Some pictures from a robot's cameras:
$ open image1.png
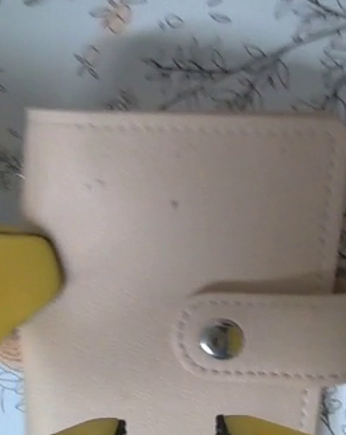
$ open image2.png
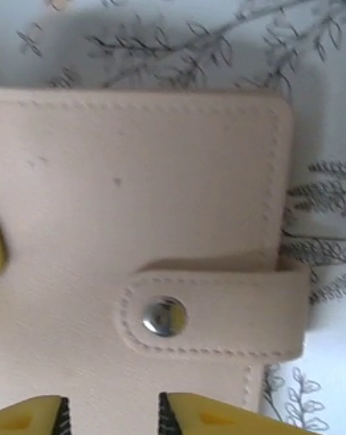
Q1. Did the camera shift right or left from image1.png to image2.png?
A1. right

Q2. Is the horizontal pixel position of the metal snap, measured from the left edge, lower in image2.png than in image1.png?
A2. yes

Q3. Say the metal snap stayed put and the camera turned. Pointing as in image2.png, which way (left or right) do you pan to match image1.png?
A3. left

